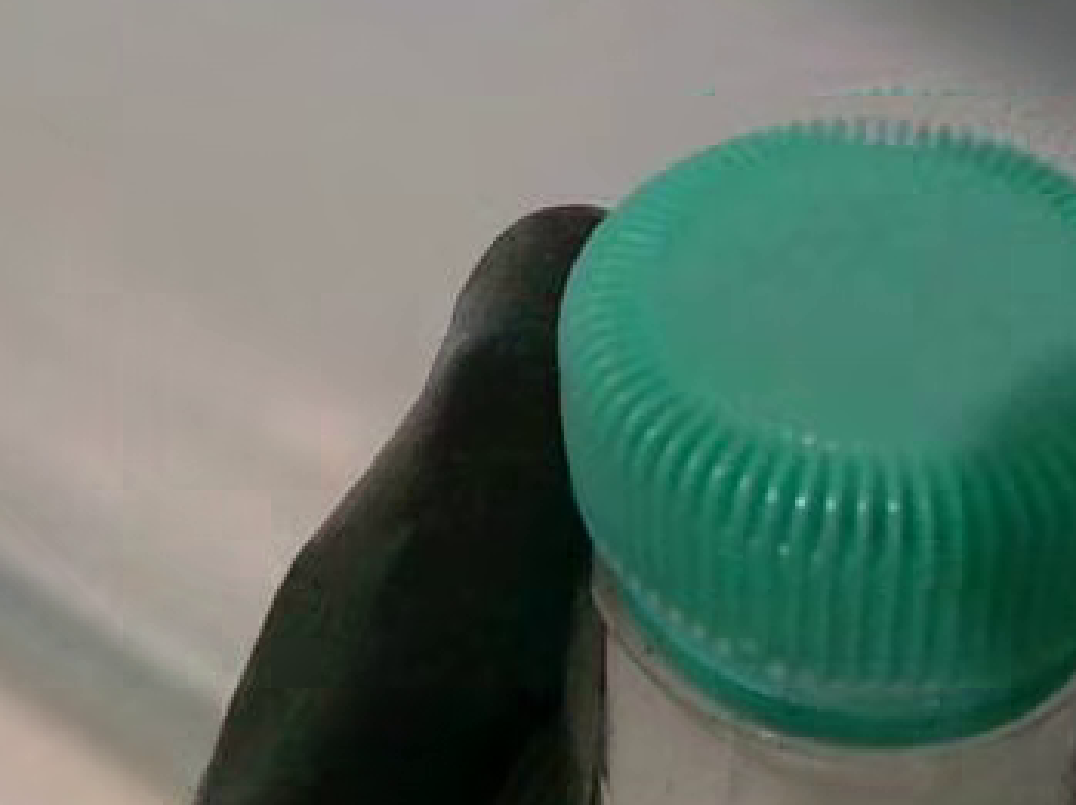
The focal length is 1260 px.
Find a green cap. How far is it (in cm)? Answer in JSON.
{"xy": [877, 365], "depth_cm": 6.3}
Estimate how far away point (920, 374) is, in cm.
6.3
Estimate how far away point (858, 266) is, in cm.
6.7
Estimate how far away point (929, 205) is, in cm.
7.1
